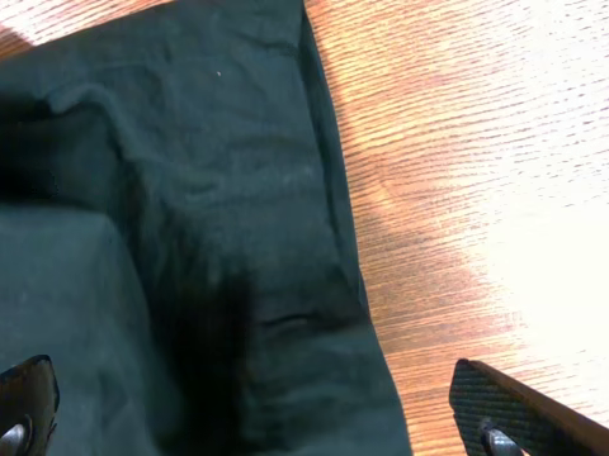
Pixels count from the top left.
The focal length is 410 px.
Question: the black fabric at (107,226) less than 11 inches from the end effector fingertips
Answer: yes

